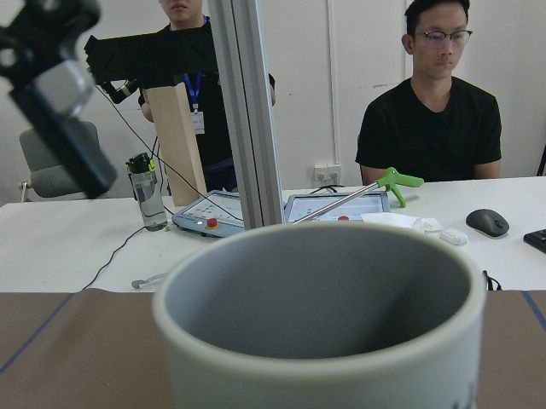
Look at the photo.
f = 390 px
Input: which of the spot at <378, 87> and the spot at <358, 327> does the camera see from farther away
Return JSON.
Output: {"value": "spot at <378, 87>"}
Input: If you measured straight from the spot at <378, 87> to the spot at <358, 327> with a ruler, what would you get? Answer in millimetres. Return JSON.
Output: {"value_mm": 2381}
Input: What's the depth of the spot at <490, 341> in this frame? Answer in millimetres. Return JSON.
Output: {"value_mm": 544}
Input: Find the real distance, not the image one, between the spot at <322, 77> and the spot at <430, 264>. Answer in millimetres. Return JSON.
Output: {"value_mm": 2349}
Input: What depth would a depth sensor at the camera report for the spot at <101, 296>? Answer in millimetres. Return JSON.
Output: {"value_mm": 737}
